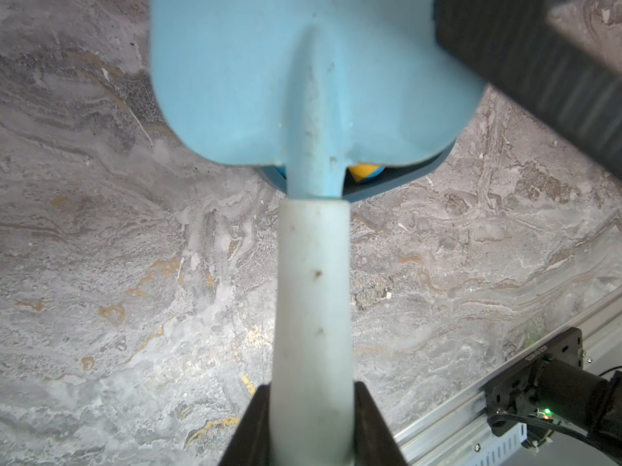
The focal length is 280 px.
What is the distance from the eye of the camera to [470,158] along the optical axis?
0.991 feet

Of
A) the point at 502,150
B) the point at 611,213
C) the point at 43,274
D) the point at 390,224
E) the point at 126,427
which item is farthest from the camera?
the point at 611,213

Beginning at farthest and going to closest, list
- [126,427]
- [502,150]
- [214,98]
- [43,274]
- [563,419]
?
[563,419], [502,150], [126,427], [43,274], [214,98]

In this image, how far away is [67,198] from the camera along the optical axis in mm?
170

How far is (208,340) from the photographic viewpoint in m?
0.208

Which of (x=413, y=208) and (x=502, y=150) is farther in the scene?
(x=502, y=150)

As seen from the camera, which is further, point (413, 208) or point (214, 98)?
point (413, 208)

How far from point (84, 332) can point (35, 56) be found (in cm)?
15.7

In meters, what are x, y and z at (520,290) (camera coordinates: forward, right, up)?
(0.355, 0.270, -0.070)

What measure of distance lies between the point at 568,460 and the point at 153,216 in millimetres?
650

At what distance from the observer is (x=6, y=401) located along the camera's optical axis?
0.540 feet

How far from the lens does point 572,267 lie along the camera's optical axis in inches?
15.66

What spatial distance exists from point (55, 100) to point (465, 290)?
0.385m

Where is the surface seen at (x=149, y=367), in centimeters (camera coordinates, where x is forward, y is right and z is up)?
(19.4, -11.4, -9.0)

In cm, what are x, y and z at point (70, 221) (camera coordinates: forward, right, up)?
(17.1, -15.0, 0.6)

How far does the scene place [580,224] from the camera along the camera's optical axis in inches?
15.65

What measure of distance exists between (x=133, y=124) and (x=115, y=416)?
186mm

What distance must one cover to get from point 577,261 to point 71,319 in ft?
1.919

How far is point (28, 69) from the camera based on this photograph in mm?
159

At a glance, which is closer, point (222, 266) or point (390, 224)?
point (222, 266)

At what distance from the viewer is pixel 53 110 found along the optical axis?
16.4cm

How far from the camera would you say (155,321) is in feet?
0.635

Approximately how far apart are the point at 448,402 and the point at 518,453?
7.03 inches
